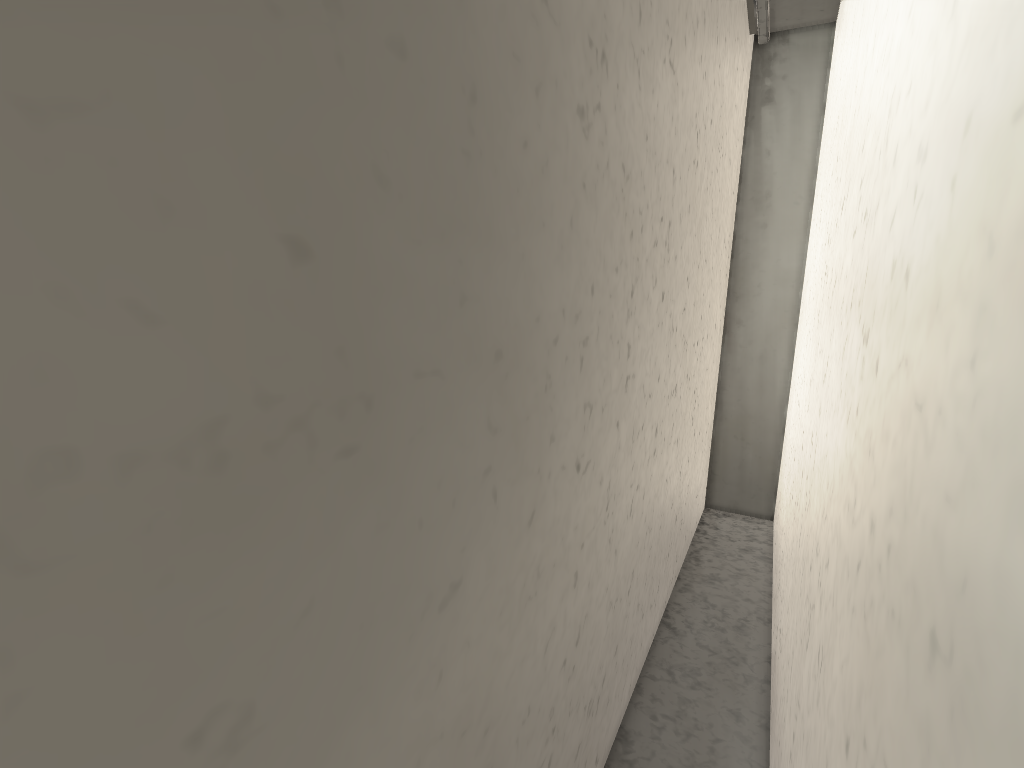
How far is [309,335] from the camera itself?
0.271m

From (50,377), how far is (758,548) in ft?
7.653

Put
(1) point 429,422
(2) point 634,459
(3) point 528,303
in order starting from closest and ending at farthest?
(1) point 429,422, (3) point 528,303, (2) point 634,459

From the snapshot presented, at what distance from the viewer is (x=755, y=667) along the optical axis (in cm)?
137.9

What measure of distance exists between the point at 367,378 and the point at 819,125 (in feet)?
8.249

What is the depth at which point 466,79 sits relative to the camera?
372 millimetres

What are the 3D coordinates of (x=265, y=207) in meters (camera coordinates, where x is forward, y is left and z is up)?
(0.240, 0.113, 0.081)

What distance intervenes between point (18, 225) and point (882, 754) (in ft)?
1.608

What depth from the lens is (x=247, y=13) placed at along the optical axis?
0.223 metres

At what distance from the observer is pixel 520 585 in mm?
561

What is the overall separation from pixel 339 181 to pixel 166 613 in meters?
0.219

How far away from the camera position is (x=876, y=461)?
42.6 centimetres

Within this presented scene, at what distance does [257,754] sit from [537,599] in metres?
0.383

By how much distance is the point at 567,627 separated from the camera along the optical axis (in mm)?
731

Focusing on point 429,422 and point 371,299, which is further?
point 429,422

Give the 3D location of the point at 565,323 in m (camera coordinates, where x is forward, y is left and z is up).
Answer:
(0.598, -0.061, 0.069)

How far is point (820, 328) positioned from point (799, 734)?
2.535 feet

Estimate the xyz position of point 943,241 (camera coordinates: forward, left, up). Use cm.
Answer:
(31.6, -26.1, 8.6)

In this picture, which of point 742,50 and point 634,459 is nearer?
point 634,459

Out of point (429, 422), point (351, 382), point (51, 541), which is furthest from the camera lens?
point (429, 422)

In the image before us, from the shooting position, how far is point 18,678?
17.6 centimetres

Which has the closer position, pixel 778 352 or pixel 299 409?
pixel 299 409

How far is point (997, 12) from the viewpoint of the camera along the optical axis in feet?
0.887
